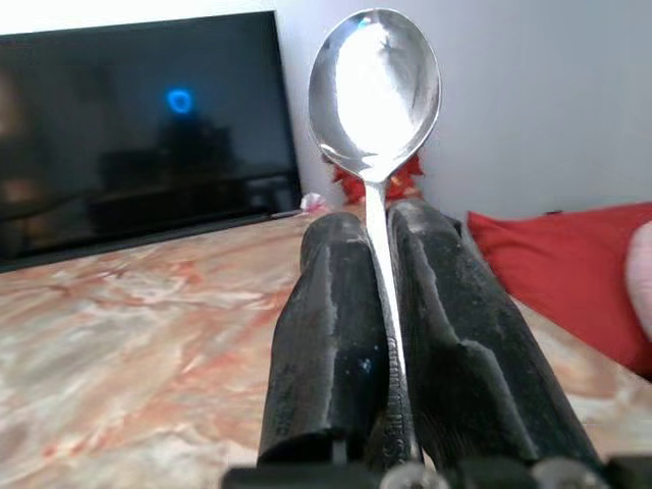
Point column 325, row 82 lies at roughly 119 millimeters from the camera.
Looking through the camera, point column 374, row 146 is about 116 millimeters away.
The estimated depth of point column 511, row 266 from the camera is 848 millimeters.
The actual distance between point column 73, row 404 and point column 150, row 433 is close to 104 millimeters.
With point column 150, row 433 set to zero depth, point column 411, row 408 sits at -259 millimeters.
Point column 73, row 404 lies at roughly 377 millimeters from the camera.
